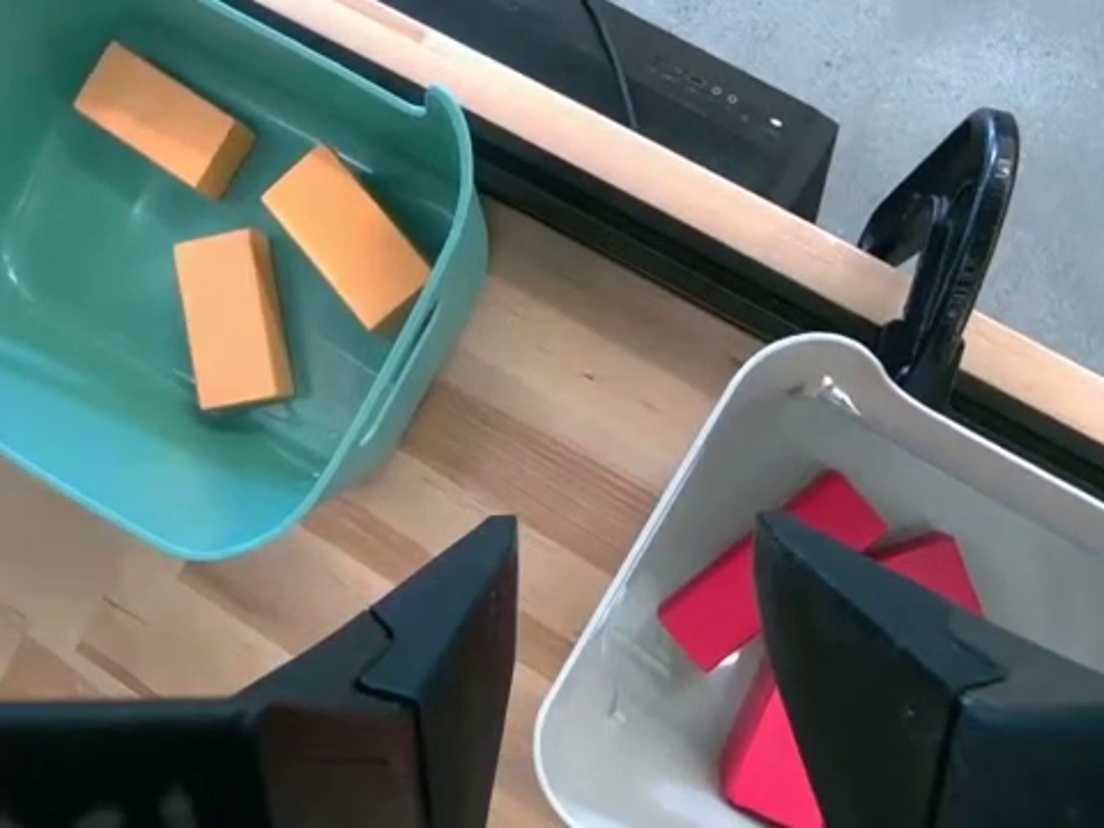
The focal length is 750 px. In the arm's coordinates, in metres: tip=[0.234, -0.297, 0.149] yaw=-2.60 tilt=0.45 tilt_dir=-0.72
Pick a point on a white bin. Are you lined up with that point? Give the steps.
White bin: at (1089, 583)
Spot straight below the gripper: (661, 513)
Gap right in the image ≈ 0.138 m
Gap up in the image ≈ -0.026 m
Image right, in the arm's axes = (cos(yaw), sin(yaw)) = (cos(-2.60), sin(-2.60)) = (-0.857, -0.516)
Image up, in the arm's axes = (-sin(yaw), cos(yaw)) = (0.516, -0.857)
Move = gap right × image right + gap up × image up = 0.138 × (-0.857, -0.516) + (-0.026) × (0.516, -0.857) = (-0.132, -0.049) m
Target = tip + move = (0.234, -0.297) + (-0.132, -0.049) = (0.102, -0.346) m
Distance to move = √((-0.132)² + (-0.049)²) = 0.141 m
Lined up (within 0.02 m)? 0.141 ≥ 0.02, so no
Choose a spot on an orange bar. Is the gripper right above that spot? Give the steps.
Orange bar: at (336, 221)
Spot straight below the gripper: (661, 513)
Gap right in the image ≈ -0.107 m
Gap up in the image ≈ 0.092 m
Image right, in the arm's axes = (cos(yaw), sin(yaw)) = (cos(-2.60), sin(-2.60)) = (-0.857, -0.516)
Image up, in the arm's axes = (-sin(yaw), cos(yaw)) = (0.516, -0.857)
Move = gap right × image right + gap up × image up = -0.107 × (-0.857, -0.516) + 0.092 × (0.516, -0.857) = (0.139, -0.024) m
Target = tip + move = (0.234, -0.297) + (0.139, -0.024) = (0.373, -0.321) m
Distance to move = √(0.139² + (-0.024)²) = 0.141 m
Lined up (within 0.02 m)? 0.141 ≥ 0.02, so no
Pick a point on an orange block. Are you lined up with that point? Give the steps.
Orange block: at (136, 102)
Spot straight below the gripper: (661, 513)
Gap right in the image ≈ -0.193 m
Gap up in the image ≈ 0.145 m
Image right, in the arm's axes = (cos(yaw), sin(yaw)) = (cos(-2.60), sin(-2.60)) = (-0.857, -0.516)
Image up, in the arm's axes = (-sin(yaw), cos(yaw)) = (0.516, -0.857)
Move = gap right × image right + gap up × image up = -0.193 × (-0.857, -0.516) + 0.145 × (0.516, -0.857) = (0.240, -0.025) m
Target = tip + move = (0.234, -0.297) + (0.240, -0.025) = (0.474, -0.322) m
Distance to move = √(0.240² + (-0.025)²) = 0.241 m
Lined up (within 0.02 m)? 0.241 ≥ 0.02, so no
